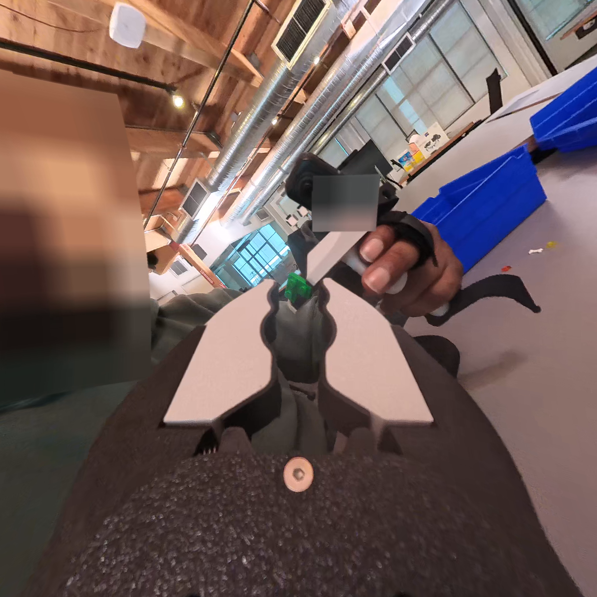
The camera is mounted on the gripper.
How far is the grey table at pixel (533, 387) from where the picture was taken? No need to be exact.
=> 21 cm
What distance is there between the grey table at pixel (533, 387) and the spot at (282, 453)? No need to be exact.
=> 24 cm
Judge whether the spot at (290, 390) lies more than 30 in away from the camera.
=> nope
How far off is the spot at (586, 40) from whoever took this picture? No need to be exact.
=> 414 cm
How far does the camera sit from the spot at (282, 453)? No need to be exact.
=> 27 cm
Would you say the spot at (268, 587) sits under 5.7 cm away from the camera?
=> yep
